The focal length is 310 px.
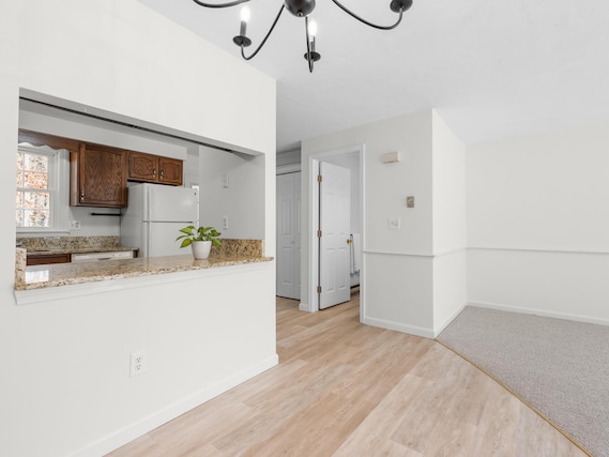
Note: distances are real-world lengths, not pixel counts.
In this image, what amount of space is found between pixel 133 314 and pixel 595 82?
3.89 m

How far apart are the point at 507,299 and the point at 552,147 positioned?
2.05 metres

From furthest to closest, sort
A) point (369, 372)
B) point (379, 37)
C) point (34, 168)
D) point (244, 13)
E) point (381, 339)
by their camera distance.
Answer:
1. point (34, 168)
2. point (381, 339)
3. point (369, 372)
4. point (379, 37)
5. point (244, 13)

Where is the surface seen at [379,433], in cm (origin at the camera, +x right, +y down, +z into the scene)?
(41, 113, 171)

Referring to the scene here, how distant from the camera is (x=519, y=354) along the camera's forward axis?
273 centimetres

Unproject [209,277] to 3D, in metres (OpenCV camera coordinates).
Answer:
(-0.63, 0.33, 2.10)

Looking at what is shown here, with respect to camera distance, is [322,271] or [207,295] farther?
[322,271]

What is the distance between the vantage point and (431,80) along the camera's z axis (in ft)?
8.52

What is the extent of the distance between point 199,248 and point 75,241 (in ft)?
9.21

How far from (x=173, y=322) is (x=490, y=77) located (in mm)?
3000

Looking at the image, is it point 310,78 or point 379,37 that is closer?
point 379,37

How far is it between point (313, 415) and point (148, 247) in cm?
316

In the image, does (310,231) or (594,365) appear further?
(310,231)

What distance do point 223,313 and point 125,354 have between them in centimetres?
64

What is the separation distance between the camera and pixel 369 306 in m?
3.64

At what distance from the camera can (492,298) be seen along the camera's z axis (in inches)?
170

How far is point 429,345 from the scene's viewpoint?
299 cm

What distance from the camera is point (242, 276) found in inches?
91.8

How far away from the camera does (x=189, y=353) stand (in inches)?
77.5

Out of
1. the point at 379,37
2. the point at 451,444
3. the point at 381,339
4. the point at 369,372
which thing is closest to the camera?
the point at 451,444

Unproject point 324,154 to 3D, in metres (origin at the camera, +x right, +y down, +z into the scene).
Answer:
(0.27, -0.96, 4.08)

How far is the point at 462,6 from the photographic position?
1735 mm

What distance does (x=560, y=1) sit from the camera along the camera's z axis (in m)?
1.68
